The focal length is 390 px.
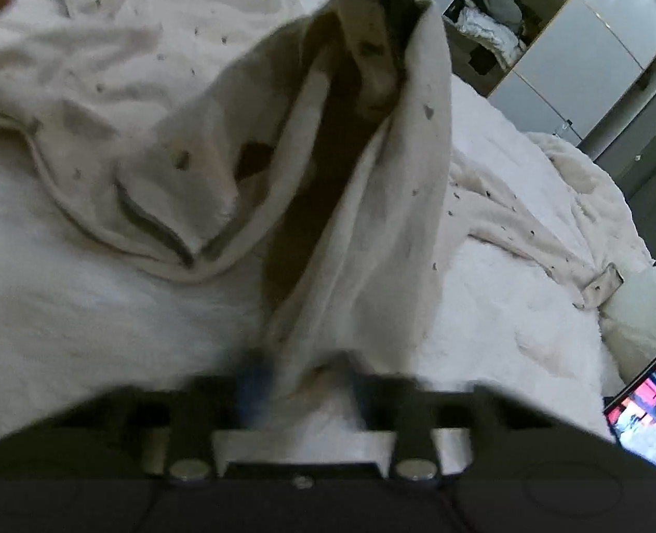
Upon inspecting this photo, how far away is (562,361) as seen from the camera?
1.109ft

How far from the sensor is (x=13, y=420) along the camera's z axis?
0.09 m

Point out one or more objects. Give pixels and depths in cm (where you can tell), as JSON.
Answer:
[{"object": "blanket", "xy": [9, 317], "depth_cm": 10.8}, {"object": "garment", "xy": [190, 134]}]

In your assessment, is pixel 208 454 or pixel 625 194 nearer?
pixel 208 454

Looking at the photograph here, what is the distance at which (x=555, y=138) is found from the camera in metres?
1.23

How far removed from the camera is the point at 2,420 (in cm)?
8.6

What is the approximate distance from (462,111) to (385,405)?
33.10 inches

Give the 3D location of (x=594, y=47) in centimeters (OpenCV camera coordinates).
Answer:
(141.0, -113.0, 140.6)

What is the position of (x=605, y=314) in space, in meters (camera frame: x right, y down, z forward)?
(0.425, 0.071, 0.476)

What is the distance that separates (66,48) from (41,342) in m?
0.22

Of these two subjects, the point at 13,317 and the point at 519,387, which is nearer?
the point at 13,317

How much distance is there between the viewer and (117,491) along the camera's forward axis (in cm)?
4.6

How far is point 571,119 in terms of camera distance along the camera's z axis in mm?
1663

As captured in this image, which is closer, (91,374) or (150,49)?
(91,374)

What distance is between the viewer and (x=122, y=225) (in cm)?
15.5

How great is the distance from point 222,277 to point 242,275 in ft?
0.03

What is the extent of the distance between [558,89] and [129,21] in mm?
2062

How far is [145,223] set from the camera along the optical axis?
16.1 cm
